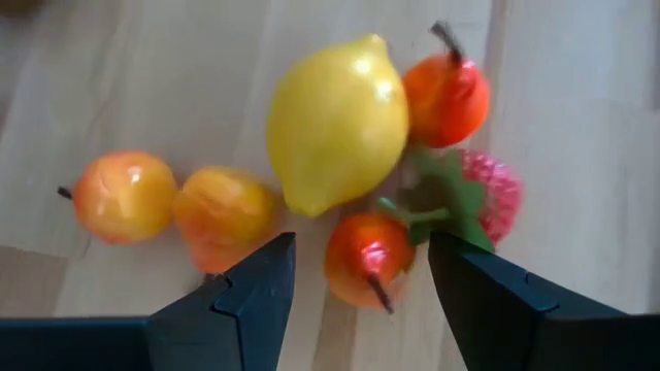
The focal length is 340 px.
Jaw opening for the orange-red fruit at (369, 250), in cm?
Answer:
I'd put it at 2.4 cm.
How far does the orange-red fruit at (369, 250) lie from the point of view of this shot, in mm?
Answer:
95 mm from the camera.
